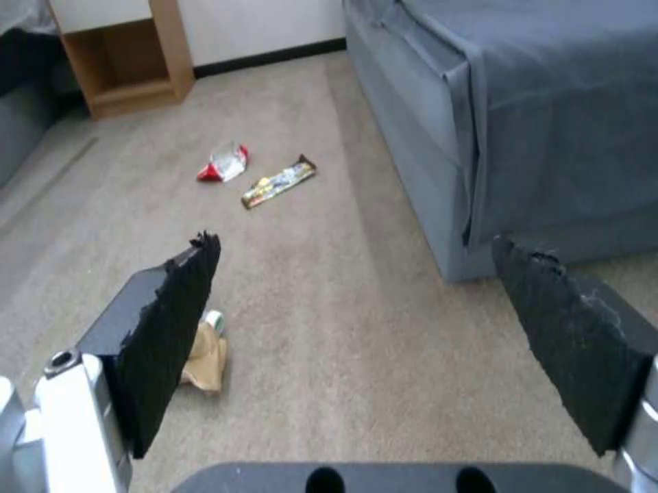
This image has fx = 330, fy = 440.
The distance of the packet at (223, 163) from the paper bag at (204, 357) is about 57.6 centimetres.
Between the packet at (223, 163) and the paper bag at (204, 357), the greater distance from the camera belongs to the packet.
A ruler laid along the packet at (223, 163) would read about 15.9 centimetres.
